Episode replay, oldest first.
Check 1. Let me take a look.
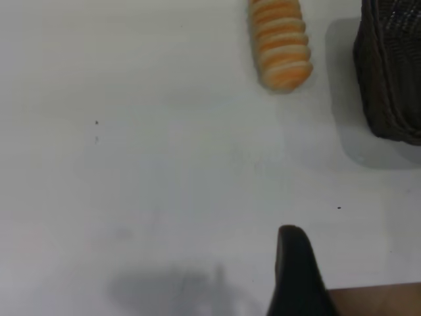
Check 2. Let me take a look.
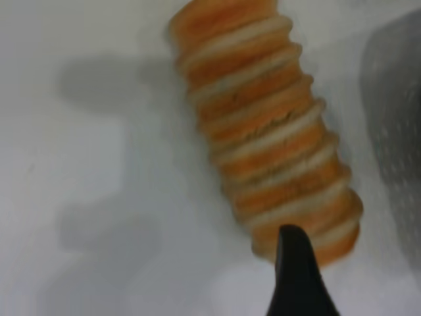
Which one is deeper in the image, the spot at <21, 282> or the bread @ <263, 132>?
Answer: spot at <21, 282>
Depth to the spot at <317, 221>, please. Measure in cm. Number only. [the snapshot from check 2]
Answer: 20
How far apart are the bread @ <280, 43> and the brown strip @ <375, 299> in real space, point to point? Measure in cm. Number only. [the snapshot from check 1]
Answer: 31
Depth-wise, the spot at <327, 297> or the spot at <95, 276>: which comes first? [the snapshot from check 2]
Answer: spot at <327, 297>
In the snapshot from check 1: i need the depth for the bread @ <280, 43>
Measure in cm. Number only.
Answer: 47
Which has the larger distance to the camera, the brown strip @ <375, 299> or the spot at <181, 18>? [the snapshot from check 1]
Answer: spot at <181, 18>
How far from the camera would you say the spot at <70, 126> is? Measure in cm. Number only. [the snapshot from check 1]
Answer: 48
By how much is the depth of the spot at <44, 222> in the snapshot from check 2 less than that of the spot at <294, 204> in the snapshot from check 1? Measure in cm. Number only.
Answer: 25
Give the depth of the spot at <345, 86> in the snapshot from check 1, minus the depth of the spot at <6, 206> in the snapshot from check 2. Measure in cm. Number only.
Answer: 29
